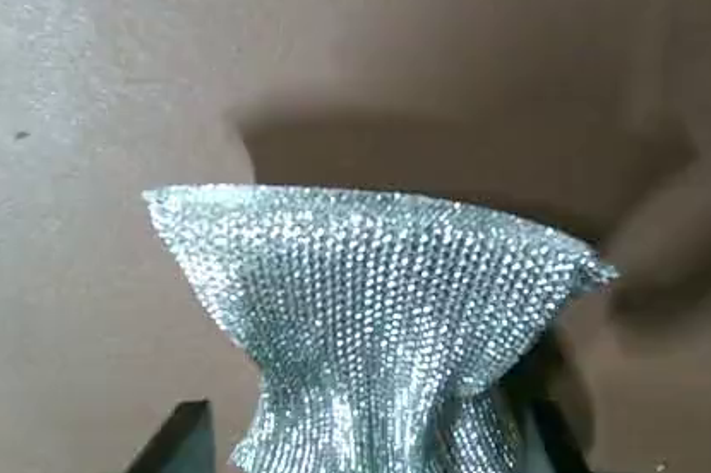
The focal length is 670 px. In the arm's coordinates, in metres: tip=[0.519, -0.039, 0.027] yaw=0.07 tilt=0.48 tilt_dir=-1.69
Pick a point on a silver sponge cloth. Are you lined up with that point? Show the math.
Silver sponge cloth: pixel (381, 345)
Going straight down, the gripper lands at: (375, 407)
Gap right in the picture: about 0.002 m
Gap up in the picture: about 0.021 m
Picture right, in the arm's axes = (cos(yaw), sin(yaw)) = (cos(0.07), sin(0.07)) = (0.998, 0.070)
Picture up, in the arm's axes = (-sin(yaw), cos(yaw)) = (-0.070, 0.998)
Move = gap right * picture right + gap up * picture up = 0.002 * (0.998, 0.070) + 0.021 * (-0.070, 0.998) = (0.001, 0.021) m
Target = tip + move = (0.519, -0.039) + (0.001, 0.021) = (0.520, -0.018) m
Distance to move = sqrt(0.001^2 + 0.021^2) = 0.021 m
Lined up (within 0.02 m)? 0.021 >= 0.02, so no
